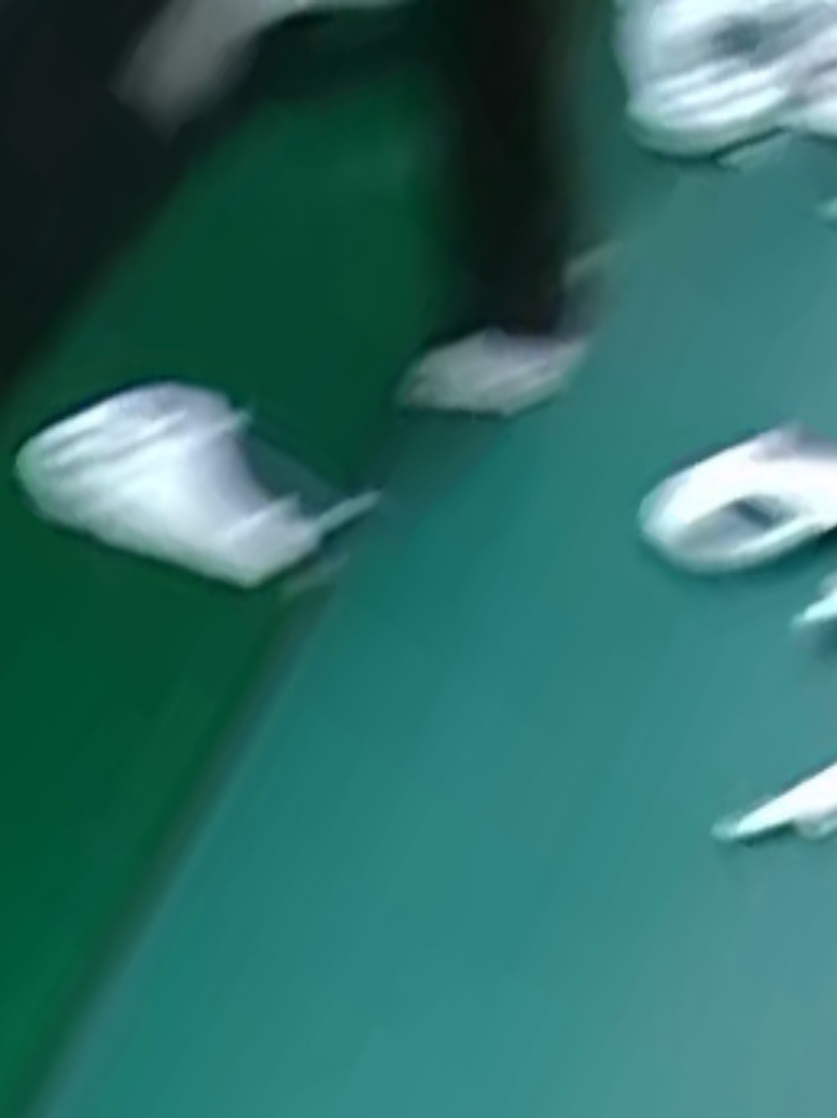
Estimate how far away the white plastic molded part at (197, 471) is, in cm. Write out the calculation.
Endpoints: (47, 425), (329, 537)
Real size ≈ 8.9 cm
Size in the image = √((329 - 47)² + (537 - 425)²) = 303 px
Focal length ≈ 2040 px
Distance from the camera = focal length · real size / size in the image = 2040 · 8.9 / 303 = 59.9 cm
